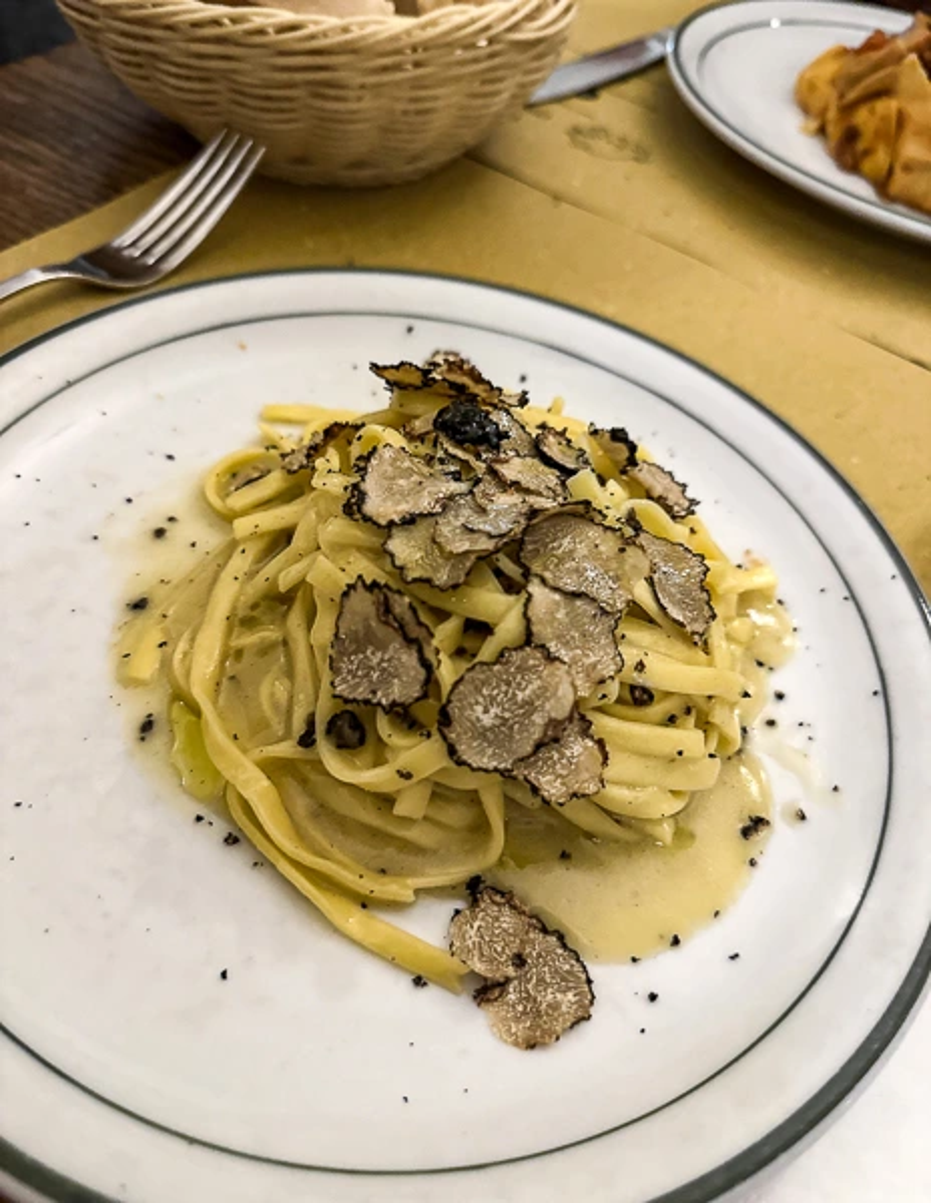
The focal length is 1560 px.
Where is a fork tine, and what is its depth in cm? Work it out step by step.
Position in the image: (203, 217)
Endpoints: (159, 269), (263, 147)
Size in pixels = √((263 - 159)² + (269 - 147)²) = 160 px
Real size ≈ 5.1 cm
Distance = focal length · real size / size in pixels = 1560 · 5.1 / 160 = 49.7 cm
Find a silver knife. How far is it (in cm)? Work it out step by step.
Position in the image: (602, 67)
Endpoints: (528, 101), (673, 33)
Size in pixels = √((673 - 528)² + (101 - 33)²) = 160 px
Real size ≈ 6.7 cm
Distance = focal length · real size / size in pixels = 1560 · 6.7 / 160 = 65.3 cm
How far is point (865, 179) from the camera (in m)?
0.585
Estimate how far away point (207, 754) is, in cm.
38.1
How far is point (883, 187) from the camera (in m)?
0.578
